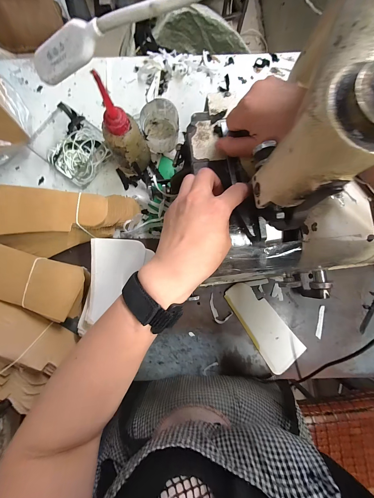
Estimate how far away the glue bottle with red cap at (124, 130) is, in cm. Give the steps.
Edge pixels: (90, 71), (141, 173)
Real size ≈ 17.1 cm
Size in the image = √((141 - 90)² + (173 - 71)²) = 114 px
Focal length ≈ 210 px
Depth = focal length × real size / size in the image = 210 × 17.1 / 114 = 31.5 cm
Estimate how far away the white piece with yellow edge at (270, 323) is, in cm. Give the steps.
Edge pixels: (228, 288), (292, 363)
Real size ≈ 18.2 cm
Size in the image = √((292 - 228)² + (363 - 288)²) = 99 px
Depth = focal length × real size / size in the image = 210 × 18.2 / 99 = 38.6 cm
